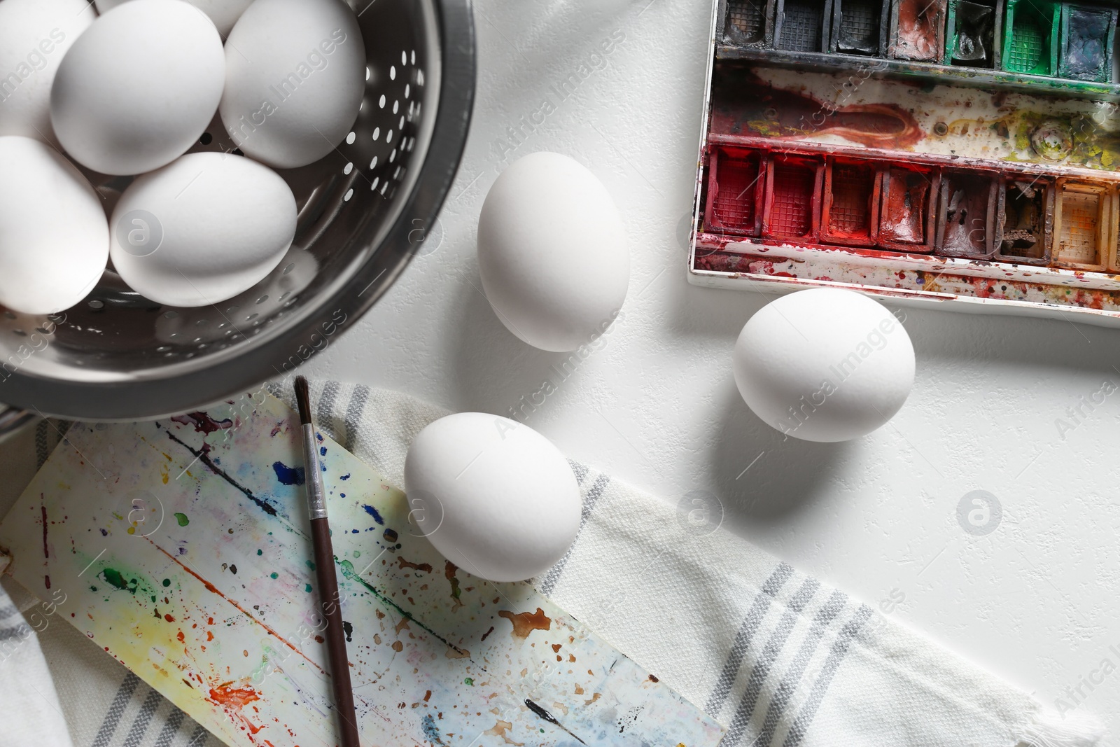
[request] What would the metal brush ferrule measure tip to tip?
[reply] Approx. 2.8 centimeters
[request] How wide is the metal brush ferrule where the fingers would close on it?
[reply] Approx. 0.5 centimeters
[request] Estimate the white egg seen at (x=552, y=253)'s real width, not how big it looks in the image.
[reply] Approx. 4.2 centimeters
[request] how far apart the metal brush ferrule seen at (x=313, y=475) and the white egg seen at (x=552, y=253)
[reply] Approx. 10.0 centimeters
